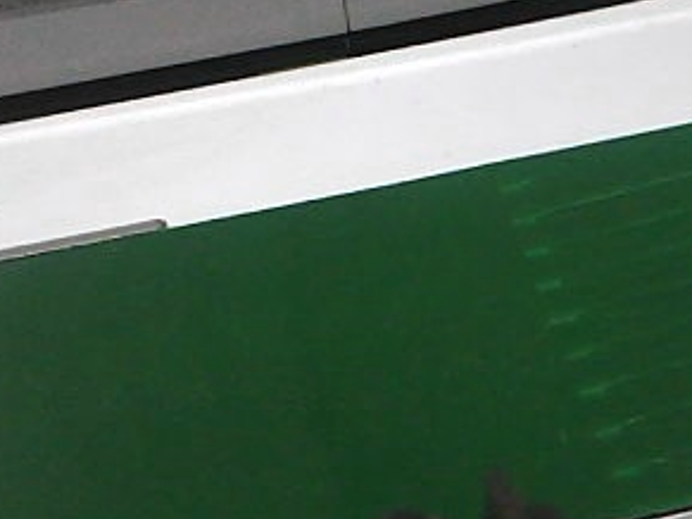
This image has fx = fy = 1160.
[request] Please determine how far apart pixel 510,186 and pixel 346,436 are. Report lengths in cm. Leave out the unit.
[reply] 11.2
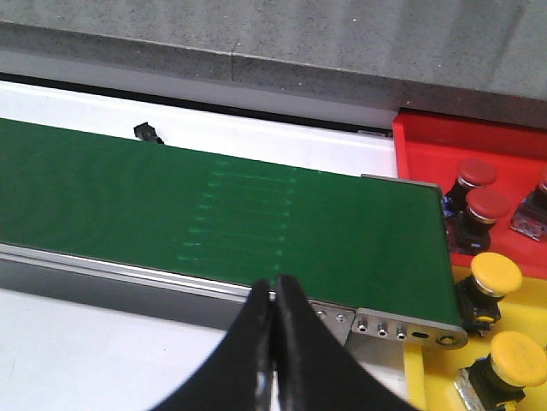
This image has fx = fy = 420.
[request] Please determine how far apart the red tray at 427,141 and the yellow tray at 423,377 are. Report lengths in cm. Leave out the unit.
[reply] 34.3
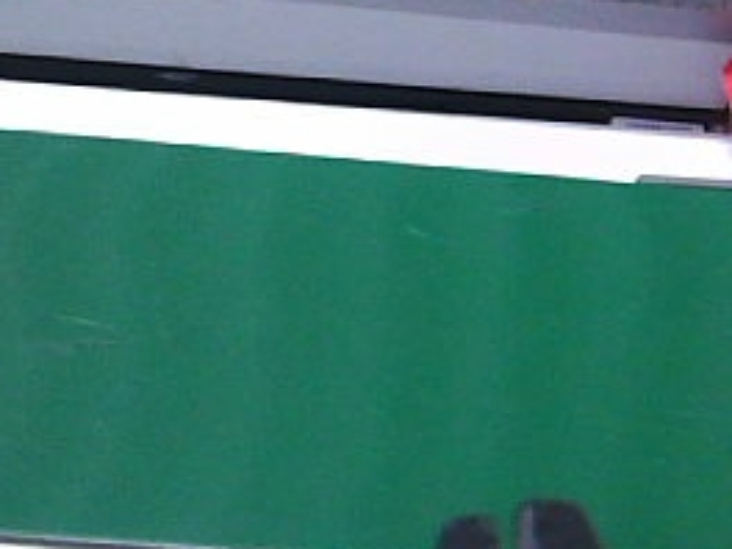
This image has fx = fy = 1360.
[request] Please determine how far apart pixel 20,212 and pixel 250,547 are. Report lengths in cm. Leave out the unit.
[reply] 13.0
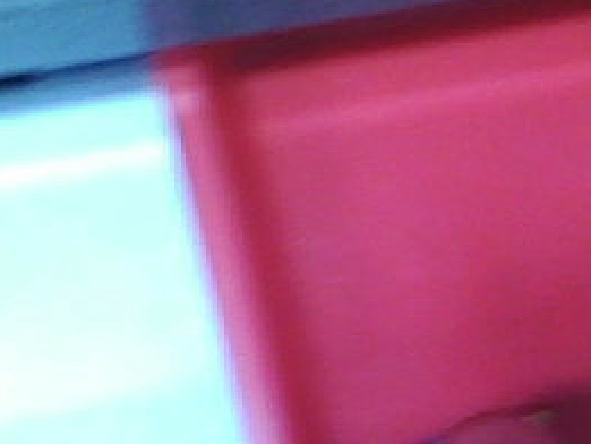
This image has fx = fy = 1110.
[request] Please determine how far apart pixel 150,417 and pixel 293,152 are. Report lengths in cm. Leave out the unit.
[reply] 9.5
